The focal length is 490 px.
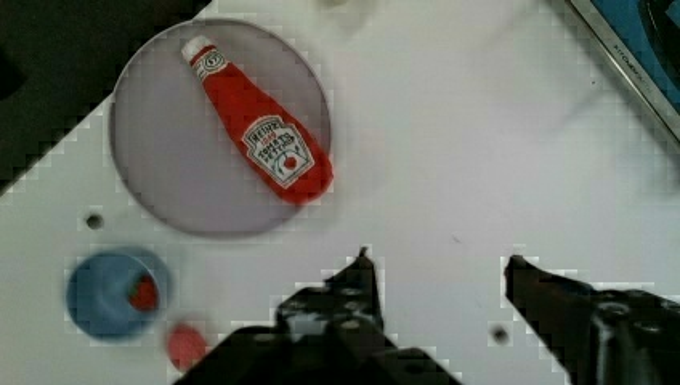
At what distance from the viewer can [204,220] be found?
0.564m

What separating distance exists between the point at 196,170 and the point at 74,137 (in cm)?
14.3

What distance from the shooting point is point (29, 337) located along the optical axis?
1.833 feet

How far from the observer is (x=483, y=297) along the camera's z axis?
0.564m

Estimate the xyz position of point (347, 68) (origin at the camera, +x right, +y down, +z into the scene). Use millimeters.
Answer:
(-1, -137, 570)

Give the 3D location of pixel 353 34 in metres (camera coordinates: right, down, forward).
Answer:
(0.006, -0.176, 0.570)

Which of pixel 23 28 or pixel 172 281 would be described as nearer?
pixel 172 281

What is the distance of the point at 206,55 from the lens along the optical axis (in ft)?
1.753

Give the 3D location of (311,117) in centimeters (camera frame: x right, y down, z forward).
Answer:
(-4.1, -7.9, 56.1)

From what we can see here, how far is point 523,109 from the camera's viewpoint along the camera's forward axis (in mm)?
572

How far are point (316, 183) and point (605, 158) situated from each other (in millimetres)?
336

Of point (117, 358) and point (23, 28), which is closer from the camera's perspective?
point (117, 358)

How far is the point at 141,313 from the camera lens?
0.543 meters

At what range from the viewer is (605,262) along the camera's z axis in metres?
0.565

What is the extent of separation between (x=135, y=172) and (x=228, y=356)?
514mm

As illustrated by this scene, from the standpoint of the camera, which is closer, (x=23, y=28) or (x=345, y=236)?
(x=345, y=236)

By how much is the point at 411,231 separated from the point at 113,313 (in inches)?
13.52

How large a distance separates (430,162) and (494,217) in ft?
0.317

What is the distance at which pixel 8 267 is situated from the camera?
22.11 inches

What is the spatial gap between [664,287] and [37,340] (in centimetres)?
71.6

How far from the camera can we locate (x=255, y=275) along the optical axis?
0.564 meters
